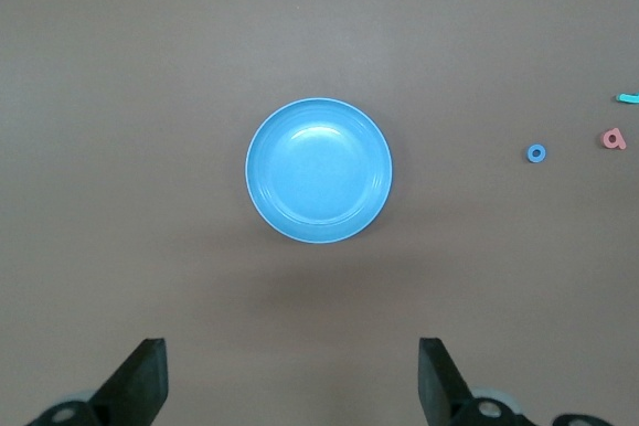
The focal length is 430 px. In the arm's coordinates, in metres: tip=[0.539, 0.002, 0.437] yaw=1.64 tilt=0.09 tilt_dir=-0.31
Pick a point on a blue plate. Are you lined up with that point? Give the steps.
Blue plate: at (319, 159)
Where the gripper would land: (324, 175)
Offset right in the image ≈ -0.007 m
Offset up in the image ≈ 0.023 m
Image right, in the arm's axes = (cos(yaw), sin(yaw)) = (cos(1.64), sin(1.64)) = (-0.069, 0.998)
Image up, in the arm's axes = (-sin(yaw), cos(yaw)) = (-0.998, -0.069)
Move = offset right * image right + offset up * image up = -0.007 * (-0.069, 0.998) + 0.023 * (-0.998, -0.069) = (-0.022, -0.009) m
Goal = tip + move = (0.539, 0.002) + (-0.022, -0.009) = (0.517, -0.007) m
Length of the move = sqrt((-0.022)^2 + (-0.009)^2) = 0.024 m
Lined up (within 0.02 m)? 0.024 >= 0.02, so no
